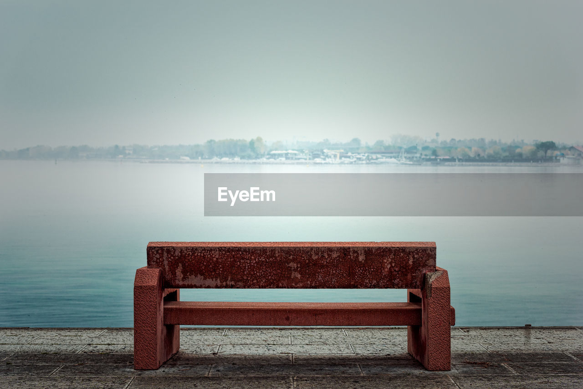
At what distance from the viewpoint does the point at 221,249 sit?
4082mm

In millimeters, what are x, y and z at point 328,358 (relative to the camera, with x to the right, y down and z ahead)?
(284, 1269, 4418)

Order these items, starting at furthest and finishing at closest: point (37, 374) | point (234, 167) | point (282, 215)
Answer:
point (234, 167), point (282, 215), point (37, 374)

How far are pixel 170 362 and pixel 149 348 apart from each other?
309mm

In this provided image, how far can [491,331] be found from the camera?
534cm

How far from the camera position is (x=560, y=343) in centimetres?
488

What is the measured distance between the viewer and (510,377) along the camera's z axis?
3928mm

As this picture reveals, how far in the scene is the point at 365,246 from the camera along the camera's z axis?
162 inches

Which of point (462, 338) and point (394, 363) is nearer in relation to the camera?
point (394, 363)

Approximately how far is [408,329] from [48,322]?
7.74m

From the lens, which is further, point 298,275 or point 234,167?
point 234,167

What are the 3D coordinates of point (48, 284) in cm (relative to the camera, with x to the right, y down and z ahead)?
(-533, 197, 1247)

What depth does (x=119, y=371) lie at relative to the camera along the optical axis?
13.3ft

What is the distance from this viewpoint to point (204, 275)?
409 centimetres

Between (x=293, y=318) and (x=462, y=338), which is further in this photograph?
(x=462, y=338)

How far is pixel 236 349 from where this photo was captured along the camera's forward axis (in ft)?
15.5

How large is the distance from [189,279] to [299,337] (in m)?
1.49

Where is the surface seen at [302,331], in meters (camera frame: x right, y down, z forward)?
(0.11, 1.30, 5.43)

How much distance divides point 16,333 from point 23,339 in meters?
0.27

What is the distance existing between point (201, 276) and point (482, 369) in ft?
7.00

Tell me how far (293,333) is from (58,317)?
22.1ft

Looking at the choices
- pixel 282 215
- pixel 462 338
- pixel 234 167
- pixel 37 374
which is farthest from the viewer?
pixel 234 167

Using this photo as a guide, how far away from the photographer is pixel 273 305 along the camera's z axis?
4.21 meters
